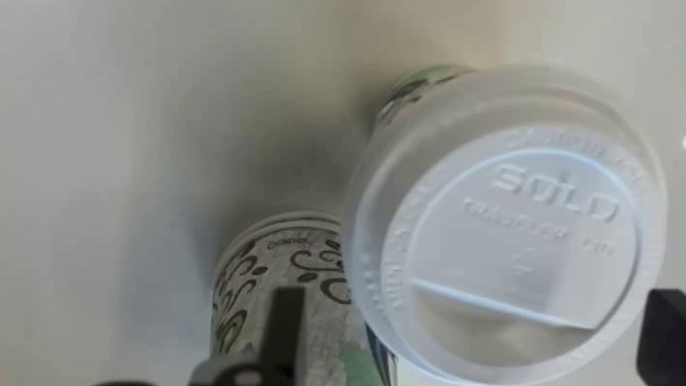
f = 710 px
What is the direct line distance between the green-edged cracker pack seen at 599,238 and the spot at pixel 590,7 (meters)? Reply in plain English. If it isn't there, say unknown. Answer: unknown
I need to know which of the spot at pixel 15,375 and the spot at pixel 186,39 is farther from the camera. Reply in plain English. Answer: Of the spot at pixel 15,375 and the spot at pixel 186,39, the more remote from the camera is the spot at pixel 15,375.
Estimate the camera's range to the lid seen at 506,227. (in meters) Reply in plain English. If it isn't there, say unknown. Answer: From where the picture was taken, the lid seen at 506,227 is about 0.180 metres away.
